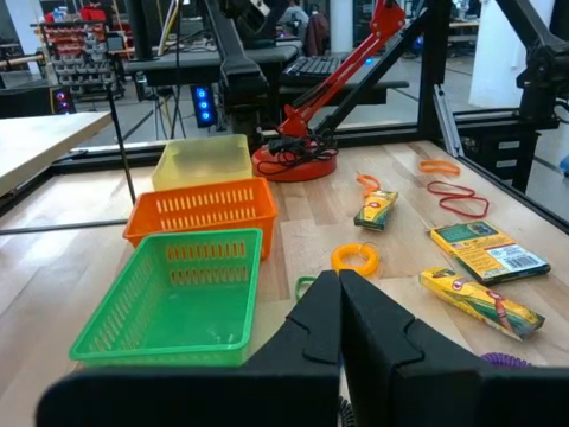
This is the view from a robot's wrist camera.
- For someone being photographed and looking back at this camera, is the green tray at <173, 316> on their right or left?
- Right.
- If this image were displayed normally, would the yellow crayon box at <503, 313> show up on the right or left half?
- Right.
